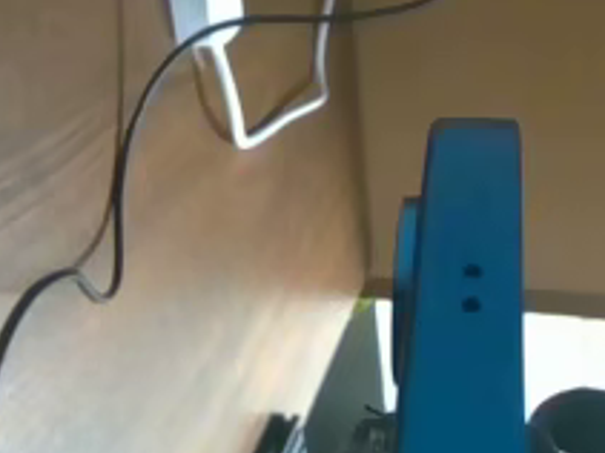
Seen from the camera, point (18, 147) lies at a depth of 44.6 centimeters.
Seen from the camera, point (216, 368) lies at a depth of 67.2 centimeters.
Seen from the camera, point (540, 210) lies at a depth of 99.7 centimeters.
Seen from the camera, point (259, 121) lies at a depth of 72.7 centimeters.
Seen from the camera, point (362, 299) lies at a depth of 106.7 centimeters.
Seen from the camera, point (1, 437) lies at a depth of 44.9 centimeters.
